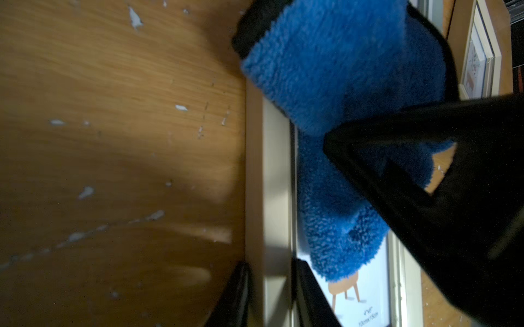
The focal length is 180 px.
finger-to-bright blue fluffy cloth located at (340, 70) gap = 9.5 cm
